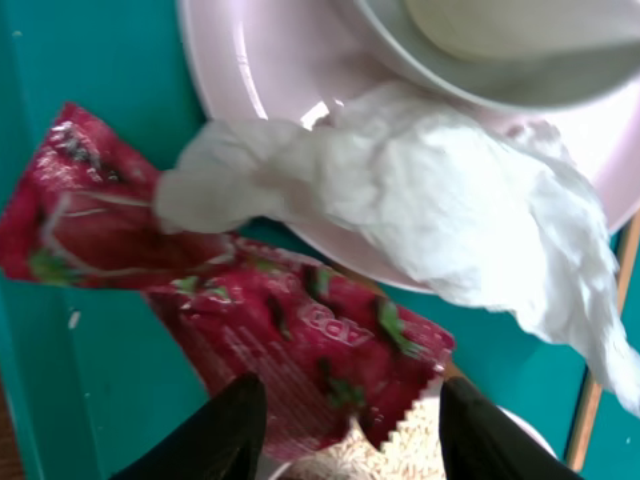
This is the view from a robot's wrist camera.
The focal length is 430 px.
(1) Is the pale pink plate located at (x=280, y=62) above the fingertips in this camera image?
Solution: yes
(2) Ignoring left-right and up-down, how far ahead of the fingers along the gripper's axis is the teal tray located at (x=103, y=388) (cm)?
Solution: about 4.4 centimeters
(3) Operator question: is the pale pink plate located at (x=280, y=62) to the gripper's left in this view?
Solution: yes
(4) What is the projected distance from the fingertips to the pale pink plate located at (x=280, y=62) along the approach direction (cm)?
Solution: about 8.2 centimeters
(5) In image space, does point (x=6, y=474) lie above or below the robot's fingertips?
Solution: below
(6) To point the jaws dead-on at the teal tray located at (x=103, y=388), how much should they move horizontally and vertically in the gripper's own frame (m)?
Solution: left: 0.089 meters, then down: 0.043 meters
